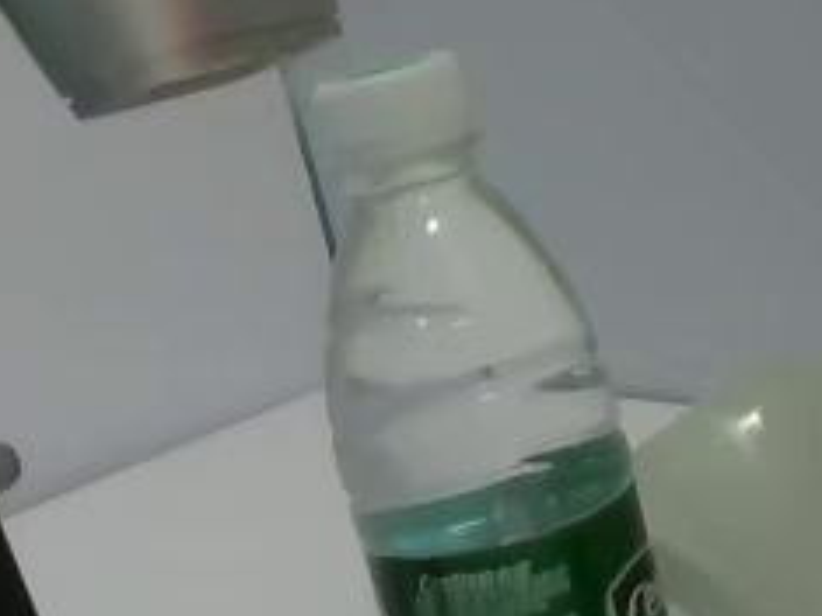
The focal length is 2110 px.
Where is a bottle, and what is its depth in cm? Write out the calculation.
Position in the image: (470, 407)
Endpoints: (359, 526), (629, 455)
Span in pixels = √((629 − 359)² + (526 − 455)²) = 279 px
Actual span ≈ 5.7 cm
Distance = focal length × actual span ÷ span in pixels = 2110 × 5.7 ÷ 279 = 43.1 cm
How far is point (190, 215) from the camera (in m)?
0.944
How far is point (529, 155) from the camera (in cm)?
83.4
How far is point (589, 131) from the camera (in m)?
0.797
